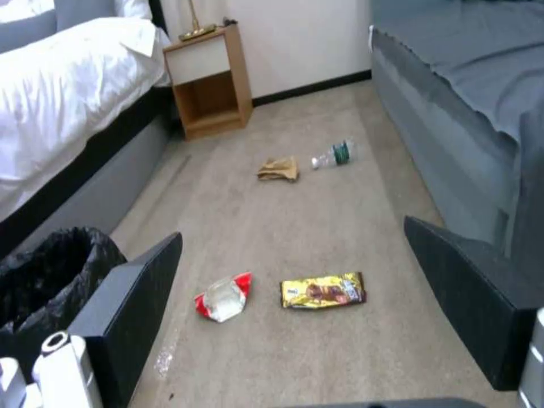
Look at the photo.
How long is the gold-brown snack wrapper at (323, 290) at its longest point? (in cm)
20.0 cm
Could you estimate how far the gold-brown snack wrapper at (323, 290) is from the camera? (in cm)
68.3 cm
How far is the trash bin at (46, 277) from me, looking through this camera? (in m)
0.617 m
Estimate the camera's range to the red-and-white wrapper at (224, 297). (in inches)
28.1 in
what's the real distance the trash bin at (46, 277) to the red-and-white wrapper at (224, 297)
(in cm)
39.7 cm
